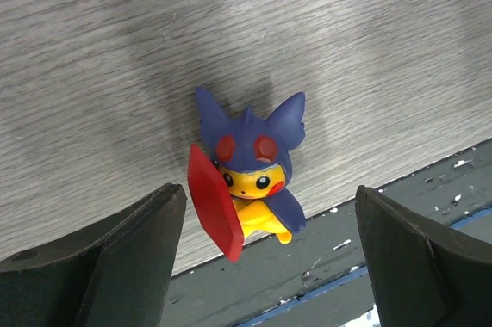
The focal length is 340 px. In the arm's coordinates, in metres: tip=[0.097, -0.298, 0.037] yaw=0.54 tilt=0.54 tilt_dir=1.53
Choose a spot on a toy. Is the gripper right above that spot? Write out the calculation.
Toy: pixel (242, 198)
Going straight down, the gripper lands at: (268, 190)
Error right in the picture ≈ -0.013 m
Error up in the picture ≈ 0.001 m
Picture right, in the arm's axes = (cos(yaw), sin(yaw)) = (cos(0.54), sin(0.54)) = (0.858, 0.514)
Picture up, in the arm's axes = (-sin(yaw), cos(yaw)) = (-0.514, 0.858)
Move = error right · picture right + error up · picture up = -0.013 · (0.858, 0.514) + 0.001 · (-0.514, 0.858) = (-0.012, -0.006) m
Target = tip + move = (0.097, -0.298) + (-0.012, -0.006) = (0.085, -0.304) m
Distance to move = √((-0.012)² + (-0.006)²) = 0.013 m
Lined up (within 0.02 m)? 0.013 < 0.02, so yes
